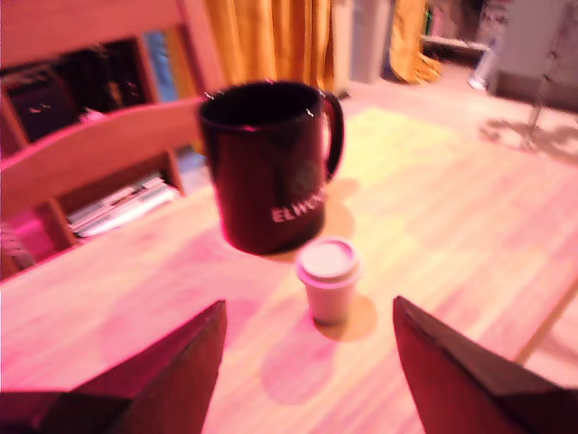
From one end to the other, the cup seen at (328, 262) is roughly 5cm.
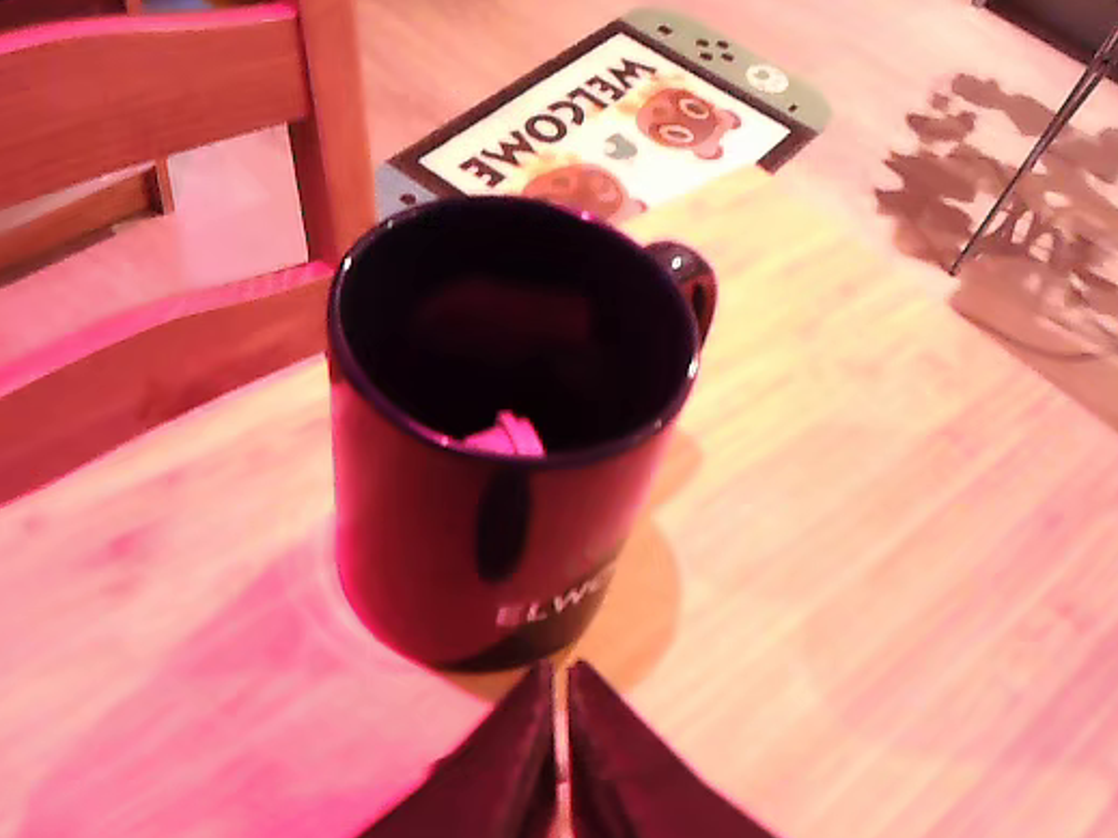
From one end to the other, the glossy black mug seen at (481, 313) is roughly 12cm.
